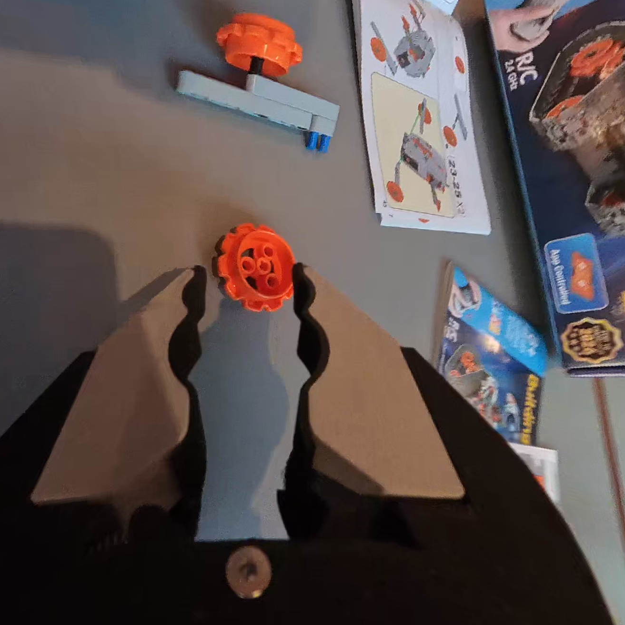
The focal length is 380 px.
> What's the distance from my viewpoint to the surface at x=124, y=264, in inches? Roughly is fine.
5 inches
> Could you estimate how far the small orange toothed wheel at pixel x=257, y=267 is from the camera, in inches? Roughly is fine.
6 inches
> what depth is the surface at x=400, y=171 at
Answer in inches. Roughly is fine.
10 inches
